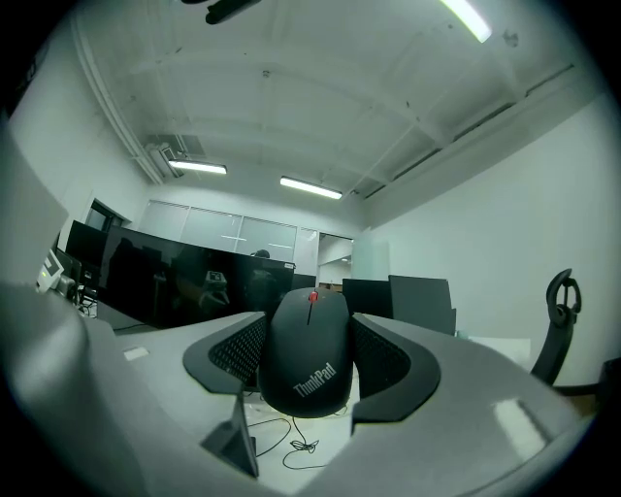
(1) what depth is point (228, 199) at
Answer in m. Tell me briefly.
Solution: I'd estimate 2.79 meters.
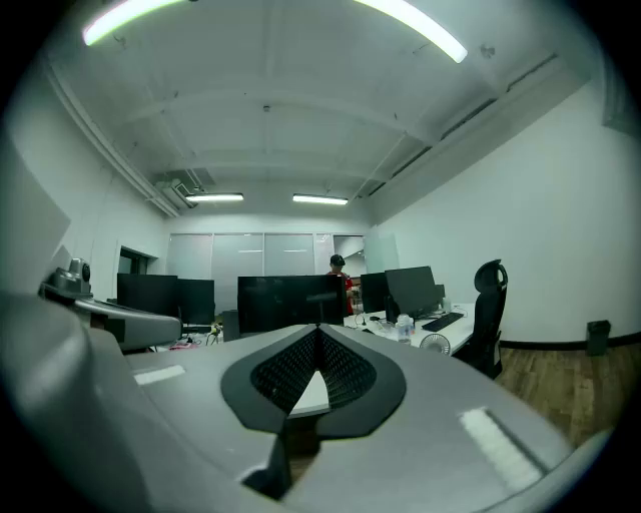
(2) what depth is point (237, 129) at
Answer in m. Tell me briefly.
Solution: I'd estimate 1.92 meters.
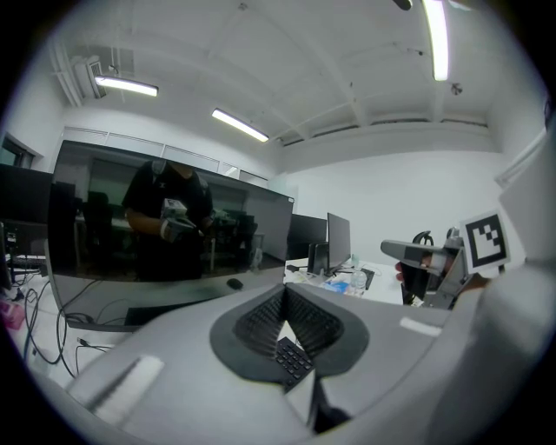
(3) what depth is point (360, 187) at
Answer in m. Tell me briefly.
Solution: I'd estimate 2.11 meters.
